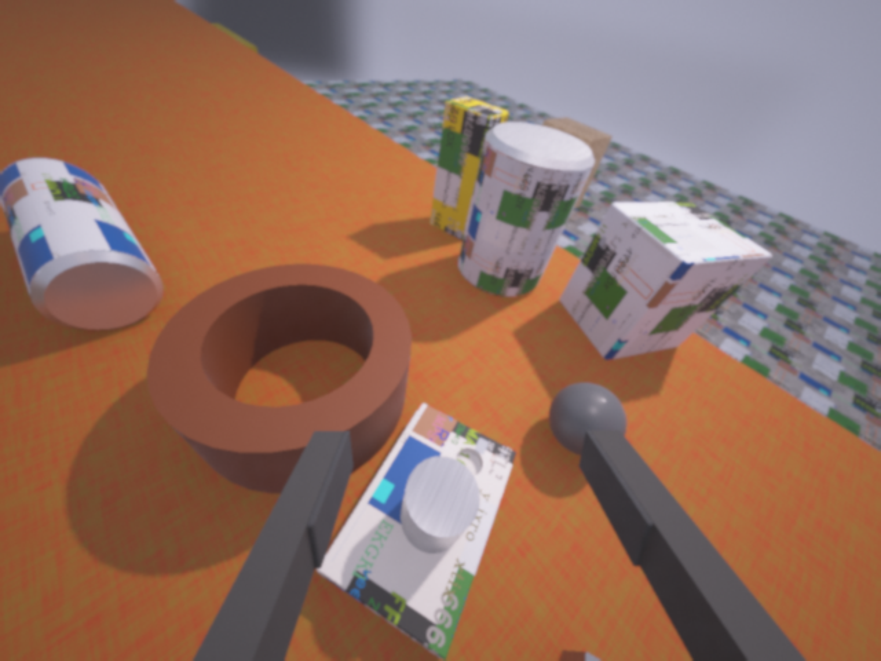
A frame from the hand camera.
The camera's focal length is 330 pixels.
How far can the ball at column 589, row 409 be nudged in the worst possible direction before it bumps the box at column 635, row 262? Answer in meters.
0.055 meters
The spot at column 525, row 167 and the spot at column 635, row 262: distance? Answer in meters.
0.092 meters
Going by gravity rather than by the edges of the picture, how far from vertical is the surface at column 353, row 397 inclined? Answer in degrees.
90 deg
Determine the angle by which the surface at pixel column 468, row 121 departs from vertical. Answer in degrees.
0 deg
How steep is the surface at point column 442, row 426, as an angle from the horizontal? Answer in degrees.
0 deg
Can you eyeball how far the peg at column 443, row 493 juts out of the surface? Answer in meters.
0.031 meters
